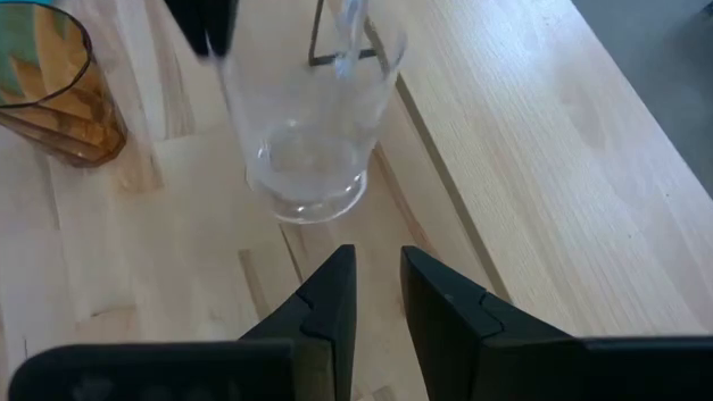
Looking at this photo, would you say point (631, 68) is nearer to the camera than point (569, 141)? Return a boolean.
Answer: False
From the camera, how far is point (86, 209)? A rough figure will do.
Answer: 32 centimetres.
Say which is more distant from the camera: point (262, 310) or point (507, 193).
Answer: Point (262, 310).
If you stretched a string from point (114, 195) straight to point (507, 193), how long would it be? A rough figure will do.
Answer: 33 centimetres.
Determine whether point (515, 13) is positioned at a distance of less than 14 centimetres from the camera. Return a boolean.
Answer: False
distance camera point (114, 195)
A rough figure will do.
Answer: 33 centimetres.
